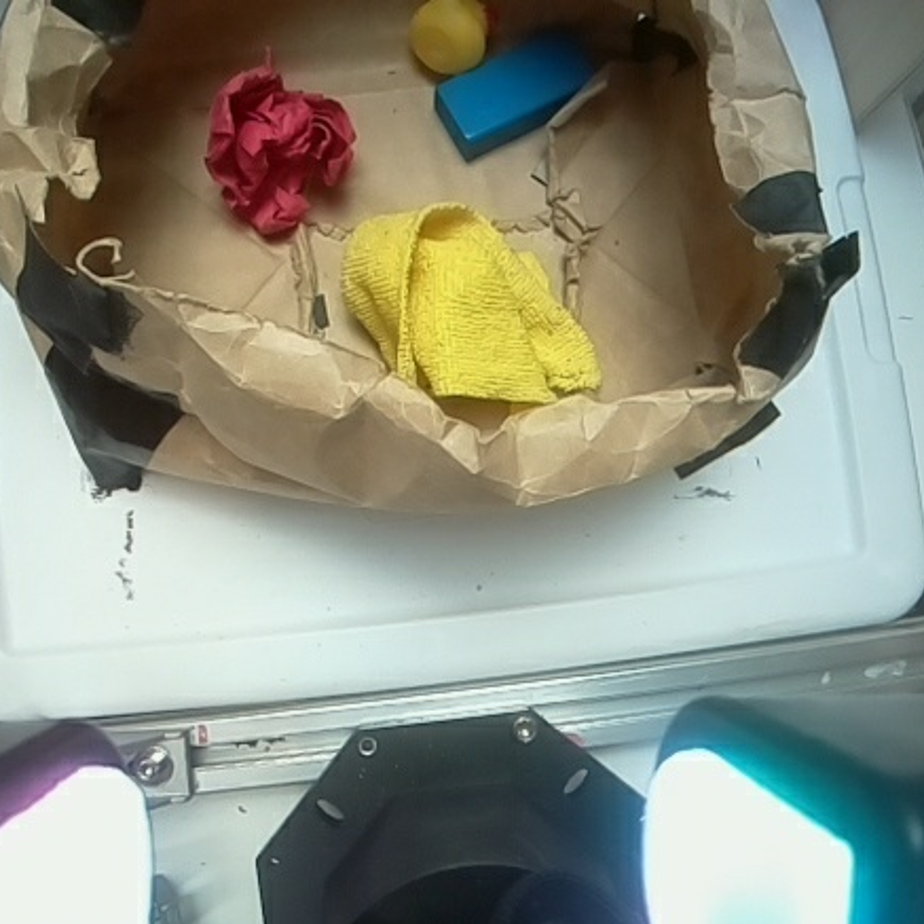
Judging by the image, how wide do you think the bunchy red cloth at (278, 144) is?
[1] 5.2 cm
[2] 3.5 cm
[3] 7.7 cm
1
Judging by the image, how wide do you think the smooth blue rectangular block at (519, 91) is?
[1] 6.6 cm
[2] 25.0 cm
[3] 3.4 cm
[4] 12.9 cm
3
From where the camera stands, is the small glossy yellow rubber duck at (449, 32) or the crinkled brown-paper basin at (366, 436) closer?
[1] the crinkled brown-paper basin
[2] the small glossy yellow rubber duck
1
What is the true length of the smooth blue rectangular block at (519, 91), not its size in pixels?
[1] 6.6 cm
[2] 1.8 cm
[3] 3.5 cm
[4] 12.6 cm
1
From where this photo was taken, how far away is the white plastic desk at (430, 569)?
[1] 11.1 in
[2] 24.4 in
1
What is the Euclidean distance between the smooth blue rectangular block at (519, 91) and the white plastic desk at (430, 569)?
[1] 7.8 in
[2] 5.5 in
1
